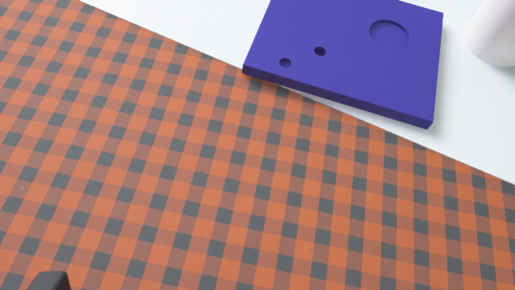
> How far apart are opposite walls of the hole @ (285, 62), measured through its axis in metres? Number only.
0.01
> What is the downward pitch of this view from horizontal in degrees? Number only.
60
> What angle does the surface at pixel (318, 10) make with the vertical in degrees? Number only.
90
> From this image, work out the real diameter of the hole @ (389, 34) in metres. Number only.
0.03
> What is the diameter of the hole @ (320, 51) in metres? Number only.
0.01
